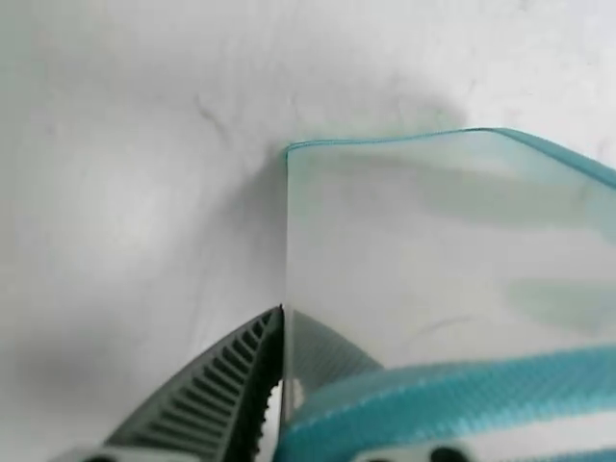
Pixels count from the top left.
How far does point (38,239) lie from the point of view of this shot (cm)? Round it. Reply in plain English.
Point (38,239) sits 26 centimetres from the camera.
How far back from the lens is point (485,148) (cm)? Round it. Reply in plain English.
From the lens, point (485,148) is about 25 centimetres away.
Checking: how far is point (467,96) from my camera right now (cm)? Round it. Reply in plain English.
Point (467,96) appears at a camera distance of 26 centimetres.
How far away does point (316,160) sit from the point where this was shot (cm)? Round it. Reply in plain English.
In this image, the depth of point (316,160) is roughly 25 centimetres.
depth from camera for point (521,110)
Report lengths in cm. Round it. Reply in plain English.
The distance between the lens and point (521,110) is 26 centimetres.
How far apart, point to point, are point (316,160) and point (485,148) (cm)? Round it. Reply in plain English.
Straight-line distance, point (316,160) to point (485,148): 10 centimetres.
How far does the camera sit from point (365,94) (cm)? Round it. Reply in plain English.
Along the camera's viewing axis, point (365,94) is 25 centimetres out.
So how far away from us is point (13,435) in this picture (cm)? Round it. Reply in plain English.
In this image, the depth of point (13,435) is roughly 27 centimetres.
